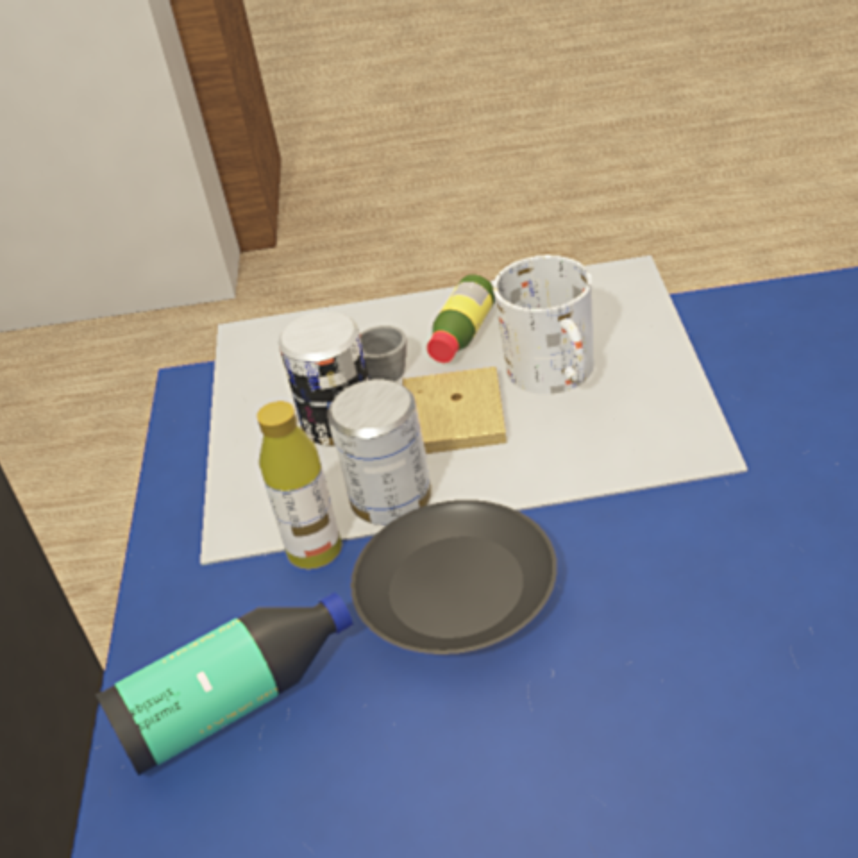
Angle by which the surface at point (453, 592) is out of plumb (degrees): 90°
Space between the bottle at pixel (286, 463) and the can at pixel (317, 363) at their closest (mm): 104 mm
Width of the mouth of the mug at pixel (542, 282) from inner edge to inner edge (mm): 88 mm
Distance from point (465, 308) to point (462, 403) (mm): 123 mm
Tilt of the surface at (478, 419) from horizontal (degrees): 0°
